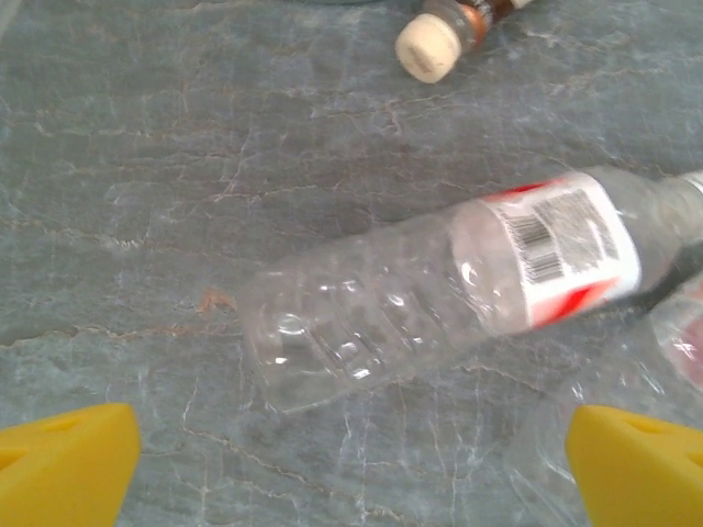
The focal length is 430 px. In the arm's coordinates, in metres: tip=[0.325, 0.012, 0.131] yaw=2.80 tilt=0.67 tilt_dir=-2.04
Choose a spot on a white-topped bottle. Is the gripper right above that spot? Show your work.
White-topped bottle: at (387, 304)
Where the gripper would land: (332, 387)
Offset right in the image ≈ 0.021 m
Offset up in the image ≈ 0.035 m
Image right, in the arm's axes = (cos(yaw), sin(yaw)) = (cos(2.80), sin(2.80)) = (-0.942, 0.335)
Image up, in the arm's axes = (-sin(yaw), cos(yaw)) = (-0.335, -0.942)
Move = offset right × image right + offset up × image up = 0.021 × (-0.942, 0.335) + 0.035 × (-0.335, -0.942) = (-0.032, -0.026) m
Goal = tip + move = (0.325, 0.012) + (-0.032, -0.026) = (0.293, -0.014) m
Length of the move = √((-0.032)² + (-0.026)²) = 0.041 m
Lined up (within 0.02 m)? 0.041 ≥ 0.02, so no
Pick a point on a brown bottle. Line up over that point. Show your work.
Brown bottle: at (450, 27)
Where the gripper would land: (332, 387)
Offset right in the image ≈ 0.060 m
Offset up in the image ≈ 0.176 m
Image right, in the arm's axes = (cos(yaw), sin(yaw)) = (cos(2.80), sin(2.80)) = (-0.942, 0.335)
Image up, in the arm's axes = (-sin(yaw), cos(yaw)) = (-0.335, -0.942)
Move = offset right × image right + offset up × image up = 0.060 × (-0.942, 0.335) + 0.176 × (-0.335, -0.942) = (-0.115, -0.146) m
Goal = tip + move = (0.325, 0.012) + (-0.115, -0.146) = (0.210, -0.134) m
Length of the move = √((-0.115)² + (-0.146)²) = 0.186 m
Lined up before moving (within 0.02 m)? 0.186 ≥ 0.02, so no
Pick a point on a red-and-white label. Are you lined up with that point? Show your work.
Red-and-white label: at (577, 258)
Where the gripper would land: (332, 387)
Offset right in the image ≈ 0.092 m
Offset up in the image ≈ 0.050 m
Image right, in the arm's axes = (cos(yaw), sin(yaw)) = (cos(2.80), sin(2.80)) = (-0.942, 0.335)
Image up, in the arm's axes = (-sin(yaw), cos(yaw)) = (-0.335, -0.942)
Move = offset right × image right + offset up × image up = 0.092 × (-0.942, 0.335) + 0.050 × (-0.335, -0.942) = (-0.103, -0.016) m
Goal = tip + move = (0.325, 0.012) + (-0.103, -0.016) = (0.222, -0.004) m
Length of the move = √((-0.103)² + (-0.016)²) = 0.104 m
Lined up (within 0.02 m)? 0.104 ≥ 0.02, so no
